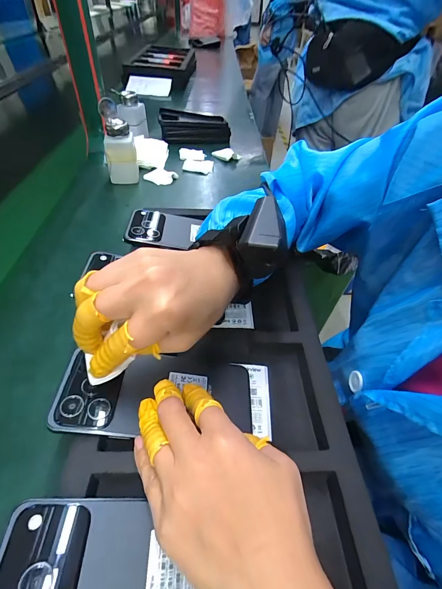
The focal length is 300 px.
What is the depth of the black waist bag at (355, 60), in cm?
83.2
